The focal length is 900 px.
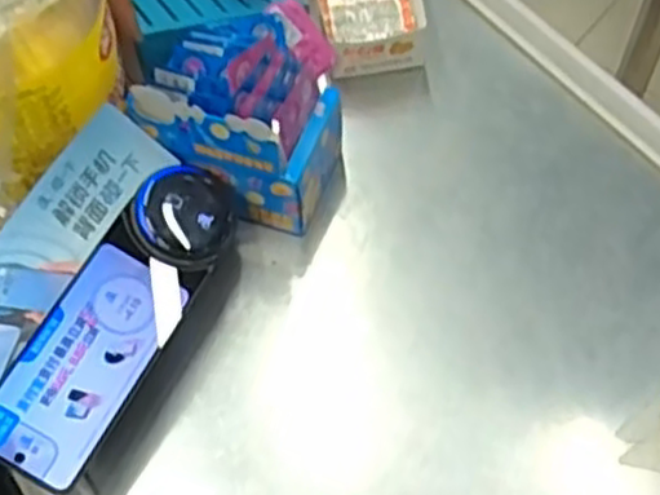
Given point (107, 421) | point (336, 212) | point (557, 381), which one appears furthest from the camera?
point (336, 212)

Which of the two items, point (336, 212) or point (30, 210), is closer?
point (30, 210)

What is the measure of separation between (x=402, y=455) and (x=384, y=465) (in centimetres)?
1.4

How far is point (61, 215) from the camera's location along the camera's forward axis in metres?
0.608

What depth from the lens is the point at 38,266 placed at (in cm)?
59.6

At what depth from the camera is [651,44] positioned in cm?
151.4

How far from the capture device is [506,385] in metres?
0.623

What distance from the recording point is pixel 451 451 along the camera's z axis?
0.601 m

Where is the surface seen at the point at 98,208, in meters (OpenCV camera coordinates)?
(-0.160, -0.027, 0.620)

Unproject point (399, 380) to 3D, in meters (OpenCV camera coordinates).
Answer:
(0.049, 0.093, 0.632)

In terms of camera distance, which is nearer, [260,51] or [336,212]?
[260,51]

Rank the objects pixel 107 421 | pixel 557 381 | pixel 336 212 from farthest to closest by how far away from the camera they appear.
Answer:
1. pixel 336 212
2. pixel 557 381
3. pixel 107 421

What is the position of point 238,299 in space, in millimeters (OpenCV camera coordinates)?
(-68, 38, 667)

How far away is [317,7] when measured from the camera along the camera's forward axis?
0.783 metres

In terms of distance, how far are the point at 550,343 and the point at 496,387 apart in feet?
0.172

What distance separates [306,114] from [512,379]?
9.31 inches

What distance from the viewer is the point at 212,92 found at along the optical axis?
0.630 meters

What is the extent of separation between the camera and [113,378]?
0.573 metres

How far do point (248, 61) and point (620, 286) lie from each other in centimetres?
31.5

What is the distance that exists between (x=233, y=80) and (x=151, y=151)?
0.077 m

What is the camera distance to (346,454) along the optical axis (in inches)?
23.87

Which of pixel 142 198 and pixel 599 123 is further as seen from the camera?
pixel 599 123

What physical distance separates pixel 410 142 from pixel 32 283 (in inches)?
12.56
